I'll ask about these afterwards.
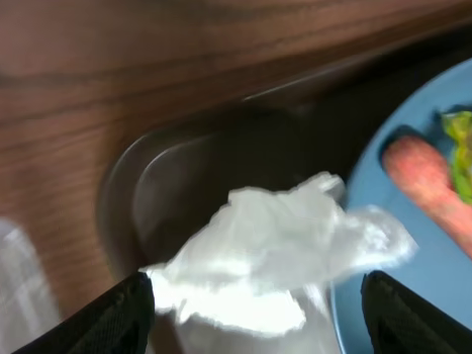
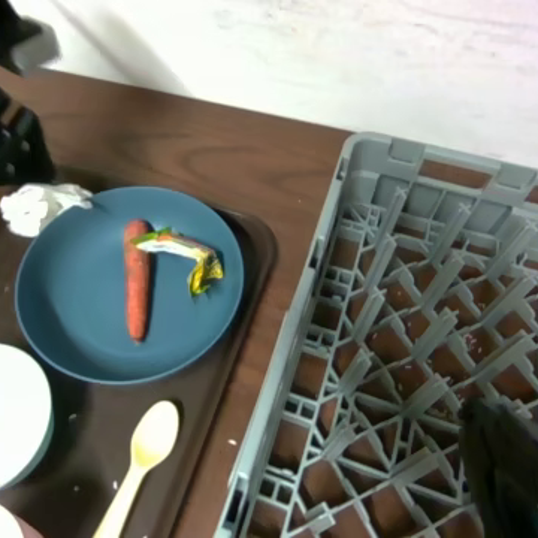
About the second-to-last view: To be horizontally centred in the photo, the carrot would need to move left.
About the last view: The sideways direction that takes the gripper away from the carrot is right.
